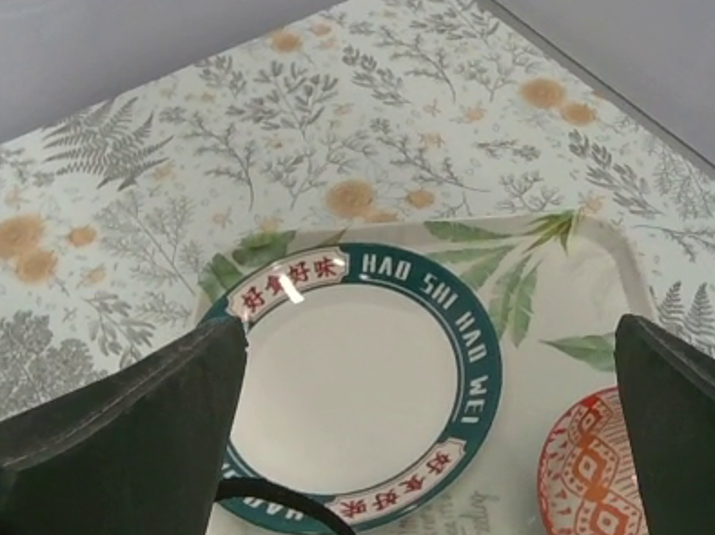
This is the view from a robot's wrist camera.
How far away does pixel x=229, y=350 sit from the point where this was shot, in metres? Approximately 0.142 m.
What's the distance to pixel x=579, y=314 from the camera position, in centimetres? Approximately 47.0 cm.
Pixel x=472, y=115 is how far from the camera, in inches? Approximately 24.0 in.
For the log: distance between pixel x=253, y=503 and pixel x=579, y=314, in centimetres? Approximately 23.8 cm.
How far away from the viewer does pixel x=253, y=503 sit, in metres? Approximately 0.402 m.
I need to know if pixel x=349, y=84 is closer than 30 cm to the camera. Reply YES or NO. NO.
